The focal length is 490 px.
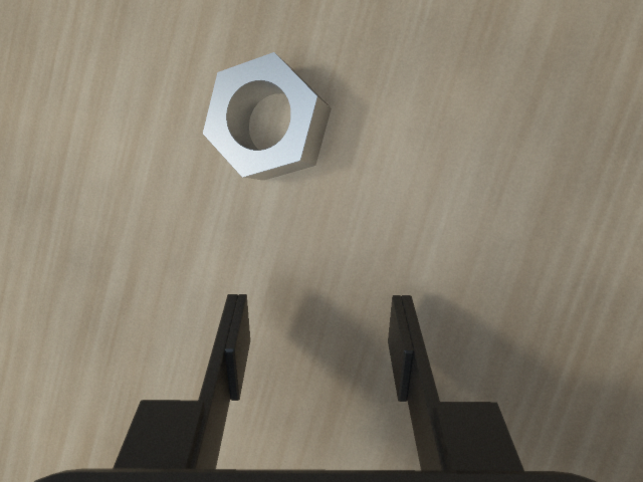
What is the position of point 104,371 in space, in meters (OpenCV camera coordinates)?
(-0.081, 0.048, 0.184)

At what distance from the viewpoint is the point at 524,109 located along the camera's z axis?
0.141 m

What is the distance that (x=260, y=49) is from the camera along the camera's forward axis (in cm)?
16.1

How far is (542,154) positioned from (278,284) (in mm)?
90

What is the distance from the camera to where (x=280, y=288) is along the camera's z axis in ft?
0.538

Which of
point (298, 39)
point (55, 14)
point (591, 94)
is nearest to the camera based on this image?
point (591, 94)

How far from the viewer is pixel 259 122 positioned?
0.533 feet

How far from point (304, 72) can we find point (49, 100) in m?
0.099

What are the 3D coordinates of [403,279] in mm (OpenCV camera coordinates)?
(25, 12, 153)

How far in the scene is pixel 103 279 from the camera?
0.596 ft

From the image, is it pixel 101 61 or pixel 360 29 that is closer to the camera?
pixel 360 29

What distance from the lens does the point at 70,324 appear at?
0.613 feet

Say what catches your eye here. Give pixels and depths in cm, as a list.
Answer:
- nut (240, 105): 15.4 cm

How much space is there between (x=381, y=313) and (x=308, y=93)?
70 millimetres

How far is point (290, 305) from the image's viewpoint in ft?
0.536

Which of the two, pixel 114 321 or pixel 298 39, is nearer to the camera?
pixel 298 39

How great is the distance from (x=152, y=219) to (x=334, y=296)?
0.071 meters

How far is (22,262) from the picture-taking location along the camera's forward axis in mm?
191
